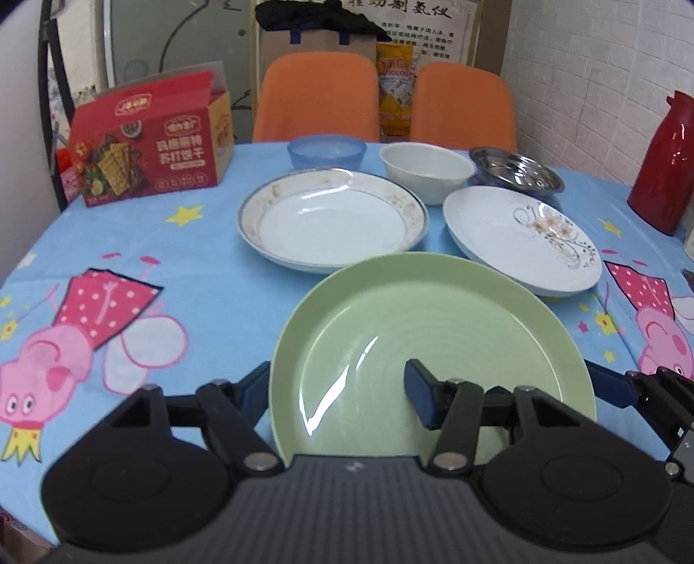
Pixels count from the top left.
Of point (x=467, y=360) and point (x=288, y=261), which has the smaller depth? I'd say point (x=467, y=360).
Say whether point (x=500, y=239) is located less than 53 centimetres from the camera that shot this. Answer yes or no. Yes
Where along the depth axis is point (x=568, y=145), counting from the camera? Looks like 78.2 centimetres.
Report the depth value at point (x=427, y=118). Point (x=427, y=118) sits about 84.2 centimetres away.
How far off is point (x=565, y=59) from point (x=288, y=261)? Around 110.5 centimetres.
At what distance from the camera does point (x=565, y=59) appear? It's roughly 67.6 centimetres from the lens.
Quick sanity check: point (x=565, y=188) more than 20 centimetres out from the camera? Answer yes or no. Yes
